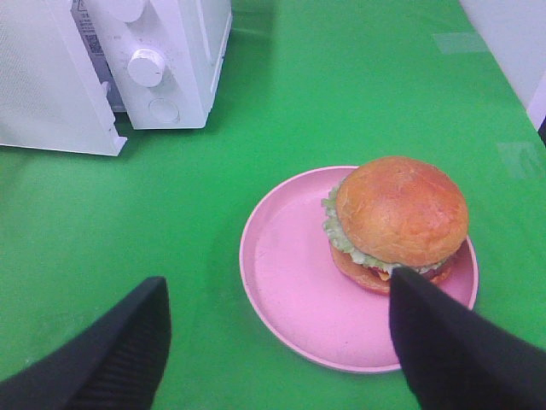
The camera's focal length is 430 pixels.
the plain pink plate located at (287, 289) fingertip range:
28.1 centimetres
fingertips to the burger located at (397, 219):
23.1 centimetres
